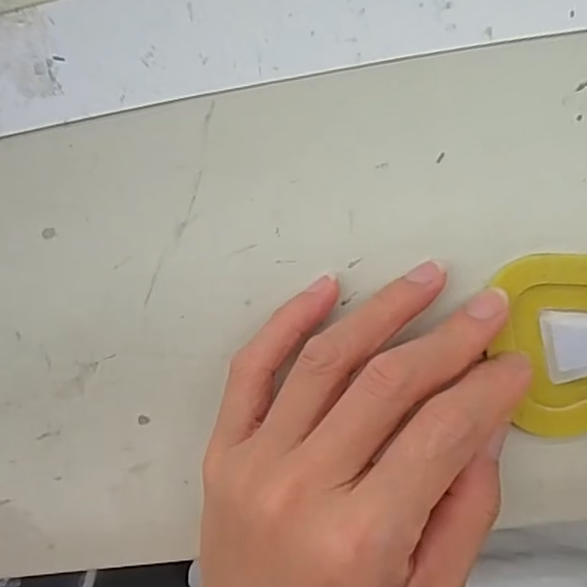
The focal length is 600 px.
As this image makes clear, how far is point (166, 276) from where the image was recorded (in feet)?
0.725

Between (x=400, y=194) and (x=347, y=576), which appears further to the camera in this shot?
(x=400, y=194)

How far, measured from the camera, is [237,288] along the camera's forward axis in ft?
0.718

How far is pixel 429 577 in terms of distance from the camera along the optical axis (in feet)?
0.606

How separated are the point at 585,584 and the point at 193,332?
20.2 cm

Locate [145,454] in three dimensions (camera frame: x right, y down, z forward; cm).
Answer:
(-5.7, 6.2, 22.7)

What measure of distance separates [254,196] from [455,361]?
0.091 m

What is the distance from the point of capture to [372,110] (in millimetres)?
211

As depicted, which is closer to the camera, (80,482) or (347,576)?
(347,576)

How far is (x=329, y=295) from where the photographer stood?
0.681 ft

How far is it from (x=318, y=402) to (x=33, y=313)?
11.9 cm

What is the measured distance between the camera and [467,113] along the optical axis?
8.17 inches

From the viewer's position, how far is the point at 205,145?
0.714 ft

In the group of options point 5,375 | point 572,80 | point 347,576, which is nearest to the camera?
point 347,576

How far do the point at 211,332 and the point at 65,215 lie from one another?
2.79 inches

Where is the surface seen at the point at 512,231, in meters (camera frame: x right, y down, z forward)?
(0.075, -0.021, 0.209)

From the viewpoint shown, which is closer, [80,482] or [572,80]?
[572,80]

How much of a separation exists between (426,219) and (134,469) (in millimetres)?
143

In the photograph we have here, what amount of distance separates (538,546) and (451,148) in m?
0.185

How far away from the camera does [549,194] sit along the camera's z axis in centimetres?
20.7

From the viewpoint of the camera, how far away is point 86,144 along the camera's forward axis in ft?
0.727

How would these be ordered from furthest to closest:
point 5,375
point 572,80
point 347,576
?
point 5,375 > point 572,80 > point 347,576

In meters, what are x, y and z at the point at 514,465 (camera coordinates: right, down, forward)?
(0.077, 0.060, 0.211)
